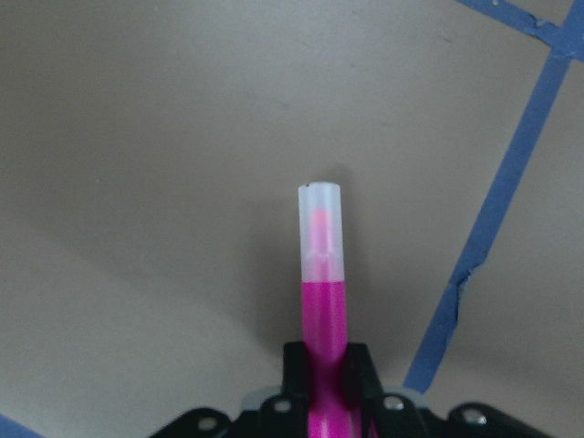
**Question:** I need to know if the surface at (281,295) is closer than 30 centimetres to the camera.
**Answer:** Yes

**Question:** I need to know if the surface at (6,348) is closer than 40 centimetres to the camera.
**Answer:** Yes

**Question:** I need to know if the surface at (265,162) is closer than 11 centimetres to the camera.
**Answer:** No

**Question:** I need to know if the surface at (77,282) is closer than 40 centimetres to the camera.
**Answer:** Yes

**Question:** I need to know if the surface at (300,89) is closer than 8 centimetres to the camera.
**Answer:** No

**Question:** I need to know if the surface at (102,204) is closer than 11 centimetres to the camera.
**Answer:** No

